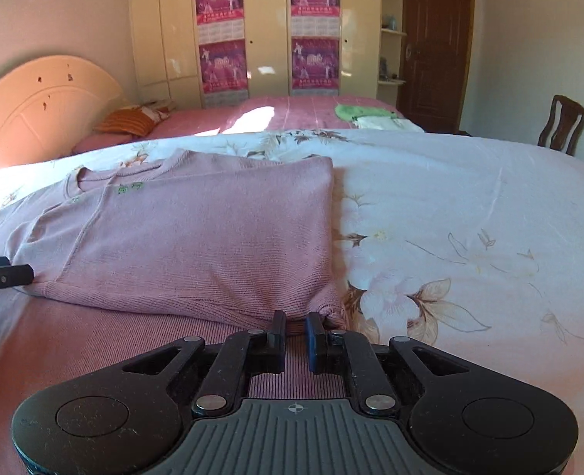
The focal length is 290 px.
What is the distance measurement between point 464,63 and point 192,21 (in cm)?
269.8

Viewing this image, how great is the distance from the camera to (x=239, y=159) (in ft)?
1.035

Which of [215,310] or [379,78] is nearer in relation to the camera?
[215,310]

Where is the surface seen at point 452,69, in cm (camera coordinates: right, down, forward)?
(169.1, -181.7, 232.6)

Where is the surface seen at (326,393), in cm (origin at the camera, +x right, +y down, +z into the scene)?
(1.5, 6.6, 10.9)

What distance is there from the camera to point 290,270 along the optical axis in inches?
7.11

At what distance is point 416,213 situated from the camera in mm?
230

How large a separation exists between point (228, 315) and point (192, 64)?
246.1 centimetres

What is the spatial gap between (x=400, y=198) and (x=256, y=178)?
0.138 meters

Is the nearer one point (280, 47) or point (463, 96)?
point (280, 47)

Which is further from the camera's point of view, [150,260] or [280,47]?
[280,47]

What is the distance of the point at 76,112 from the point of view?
125.6 centimetres

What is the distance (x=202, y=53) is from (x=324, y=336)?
249.3 centimetres

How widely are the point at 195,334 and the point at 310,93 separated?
94.54 inches

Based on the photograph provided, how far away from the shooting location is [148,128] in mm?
1491

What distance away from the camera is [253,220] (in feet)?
0.736

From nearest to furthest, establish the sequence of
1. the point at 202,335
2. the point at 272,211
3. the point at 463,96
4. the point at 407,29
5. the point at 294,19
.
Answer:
1. the point at 202,335
2. the point at 272,211
3. the point at 294,19
4. the point at 407,29
5. the point at 463,96

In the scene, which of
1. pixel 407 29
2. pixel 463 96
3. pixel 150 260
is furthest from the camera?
pixel 463 96

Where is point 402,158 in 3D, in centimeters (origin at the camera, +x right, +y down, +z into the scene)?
(12.9, -9.4, 31.2)

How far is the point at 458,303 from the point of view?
155 mm

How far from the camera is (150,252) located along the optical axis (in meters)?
0.202

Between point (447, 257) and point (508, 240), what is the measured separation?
0.249ft

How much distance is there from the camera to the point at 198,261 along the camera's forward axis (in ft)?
0.628
